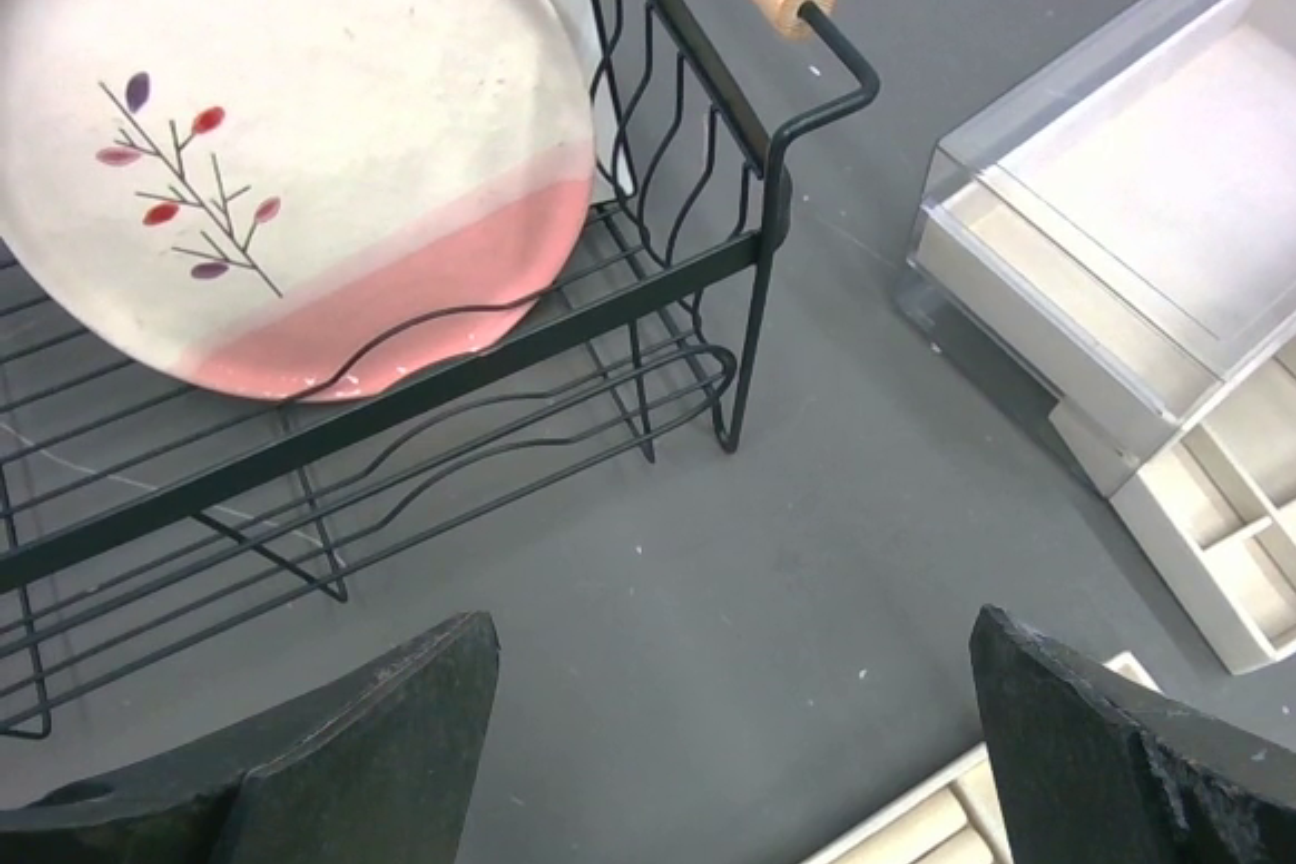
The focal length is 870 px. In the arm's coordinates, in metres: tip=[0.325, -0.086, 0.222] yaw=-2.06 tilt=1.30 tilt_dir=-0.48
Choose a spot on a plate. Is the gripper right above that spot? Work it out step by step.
Plate: at (263, 177)
Where the gripper would land: (748, 795)
Error right in the picture: about -0.174 m
Error up in the picture: about 0.201 m
Picture right, in the arm's axes = (cos(yaw), sin(yaw)) = (cos(-2.06), sin(-2.06)) = (-0.470, -0.883)
Picture up, in the arm's axes = (-sin(yaw), cos(yaw)) = (0.883, -0.470)
Move = error right * picture right + error up * picture up = -0.174 * (-0.470, -0.883) + 0.201 * (0.883, -0.470) = (0.259, 0.059) m
Goal = tip + move = (0.325, -0.086) + (0.259, 0.059) = (0.584, -0.027) m
Distance to move = sqrt(0.259^2 + 0.059^2) = 0.266 m
Lined up (within 0.02 m)? 0.266 >= 0.02, so no
